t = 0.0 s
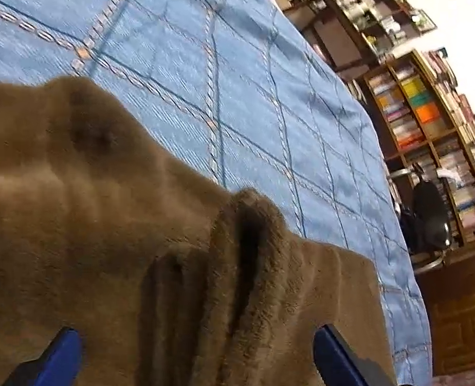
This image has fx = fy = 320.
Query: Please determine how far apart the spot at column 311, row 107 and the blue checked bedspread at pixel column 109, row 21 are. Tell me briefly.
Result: approx 44 centimetres
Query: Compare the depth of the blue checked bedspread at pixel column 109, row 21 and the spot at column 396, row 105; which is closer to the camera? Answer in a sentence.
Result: The blue checked bedspread at pixel column 109, row 21 is the nearer one.
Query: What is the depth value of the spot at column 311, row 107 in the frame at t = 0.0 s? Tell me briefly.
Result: It's about 60 centimetres away.
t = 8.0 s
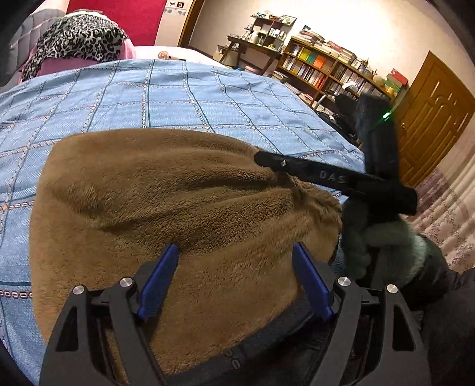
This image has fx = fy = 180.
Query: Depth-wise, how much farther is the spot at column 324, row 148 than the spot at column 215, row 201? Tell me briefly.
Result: Something like 36 centimetres.
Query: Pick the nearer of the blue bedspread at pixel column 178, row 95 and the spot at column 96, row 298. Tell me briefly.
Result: Pretty sure it's the spot at column 96, row 298.
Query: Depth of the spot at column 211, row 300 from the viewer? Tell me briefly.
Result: Roughly 10 centimetres.
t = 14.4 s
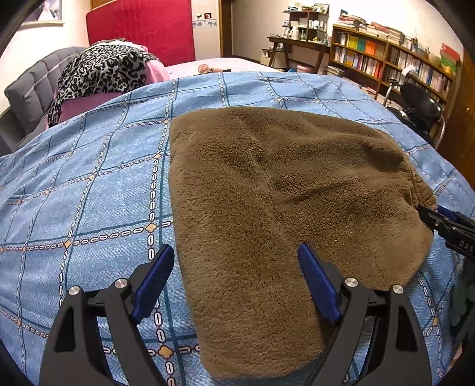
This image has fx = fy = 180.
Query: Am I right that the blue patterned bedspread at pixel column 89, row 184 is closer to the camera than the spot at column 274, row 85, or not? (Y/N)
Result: Y.
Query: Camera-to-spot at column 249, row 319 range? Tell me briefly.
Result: Approximately 8 centimetres.
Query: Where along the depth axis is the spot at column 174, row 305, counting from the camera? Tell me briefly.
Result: Its depth is about 13 centimetres.
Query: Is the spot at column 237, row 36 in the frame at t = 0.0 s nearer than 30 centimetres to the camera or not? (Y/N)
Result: N.
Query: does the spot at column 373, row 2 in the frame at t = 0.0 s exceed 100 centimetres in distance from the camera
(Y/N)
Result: Y.
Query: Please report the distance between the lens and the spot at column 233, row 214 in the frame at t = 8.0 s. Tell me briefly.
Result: I'd say 14 centimetres.
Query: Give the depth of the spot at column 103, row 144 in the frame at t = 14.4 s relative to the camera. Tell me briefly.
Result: Depth: 30 centimetres.
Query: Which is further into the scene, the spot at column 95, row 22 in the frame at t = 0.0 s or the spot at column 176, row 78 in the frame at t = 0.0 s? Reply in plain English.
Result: Probably the spot at column 176, row 78 in the frame at t = 0.0 s.
